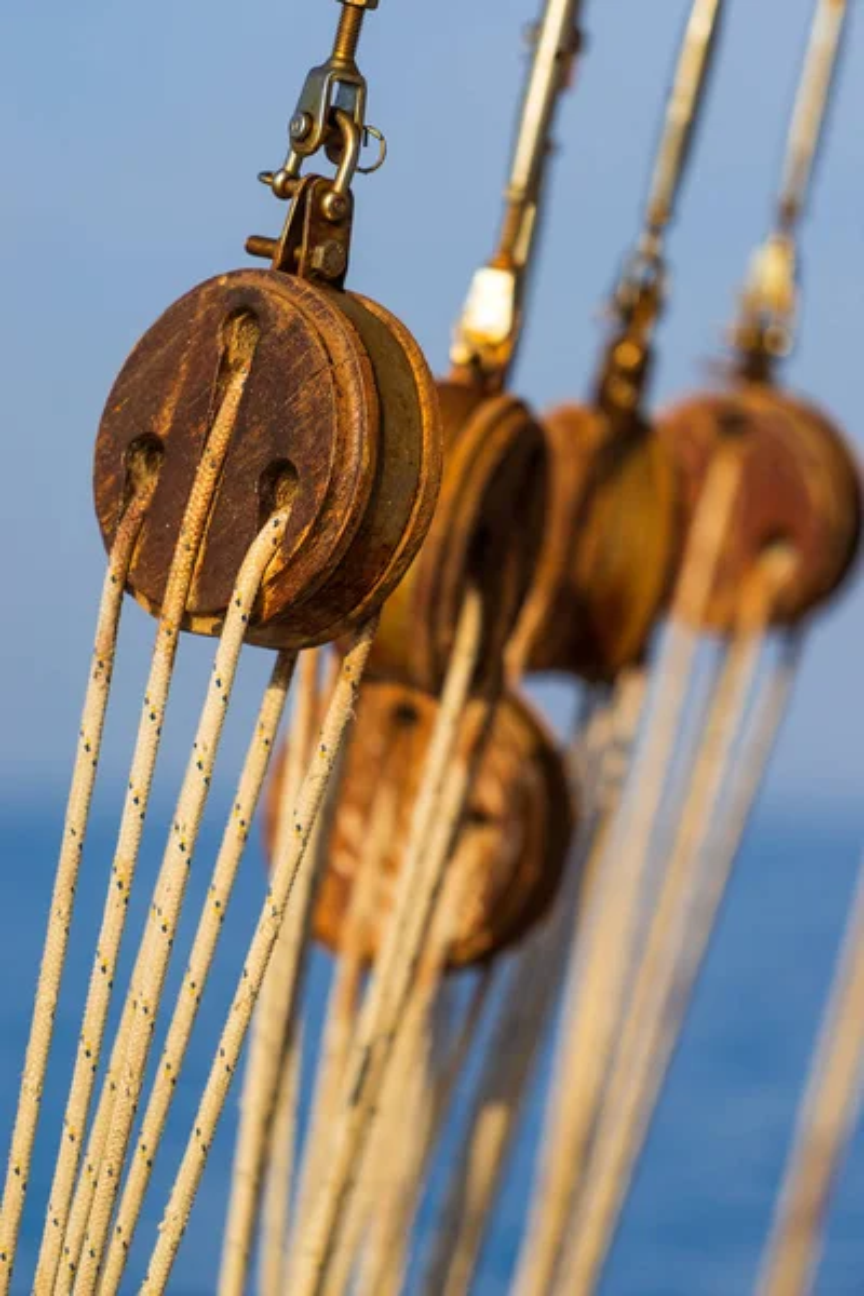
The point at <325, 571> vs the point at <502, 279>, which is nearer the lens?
the point at <325, 571>

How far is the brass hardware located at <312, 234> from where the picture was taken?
1.81 m

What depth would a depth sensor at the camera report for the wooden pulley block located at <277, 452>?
1.77 m

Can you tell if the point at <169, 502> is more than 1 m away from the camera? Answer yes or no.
yes

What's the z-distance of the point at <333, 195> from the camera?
1.82 m

